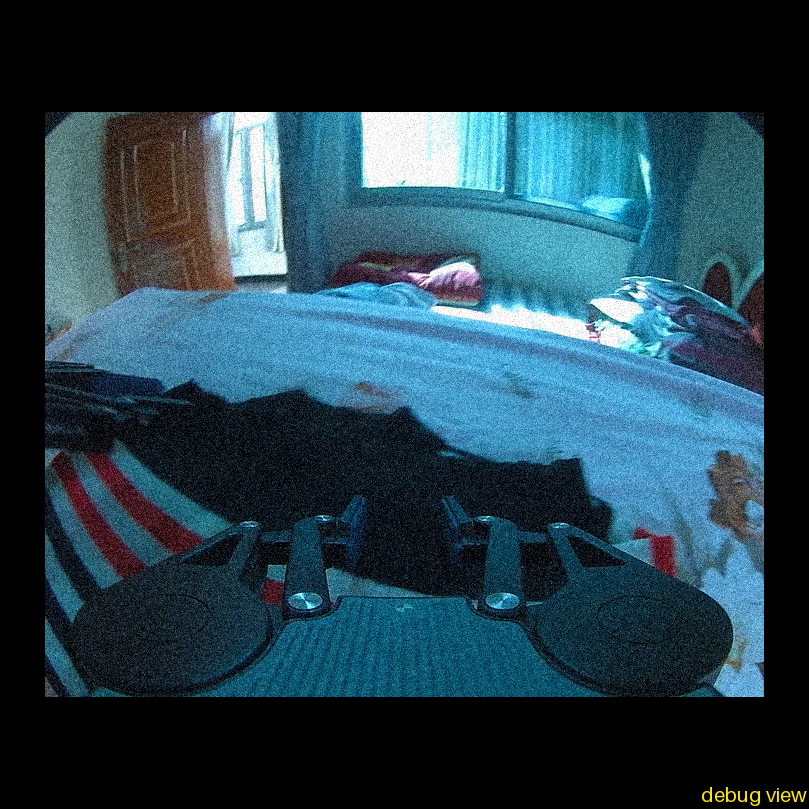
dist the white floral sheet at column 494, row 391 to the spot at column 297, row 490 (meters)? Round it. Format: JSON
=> {"value_m": 0.2}
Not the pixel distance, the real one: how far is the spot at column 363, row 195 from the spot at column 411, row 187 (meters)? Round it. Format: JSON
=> {"value_m": 0.3}
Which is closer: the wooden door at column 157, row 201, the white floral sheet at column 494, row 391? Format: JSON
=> {"value": "white floral sheet"}
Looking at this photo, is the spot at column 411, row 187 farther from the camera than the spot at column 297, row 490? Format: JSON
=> {"value": true}
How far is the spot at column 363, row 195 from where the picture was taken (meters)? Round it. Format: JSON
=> {"value_m": 1.6}
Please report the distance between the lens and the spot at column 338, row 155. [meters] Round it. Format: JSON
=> {"value_m": 1.4}
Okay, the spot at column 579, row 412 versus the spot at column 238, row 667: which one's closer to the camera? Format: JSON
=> {"value": "spot at column 238, row 667"}
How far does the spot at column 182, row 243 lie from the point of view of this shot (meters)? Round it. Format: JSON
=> {"value_m": 1.7}
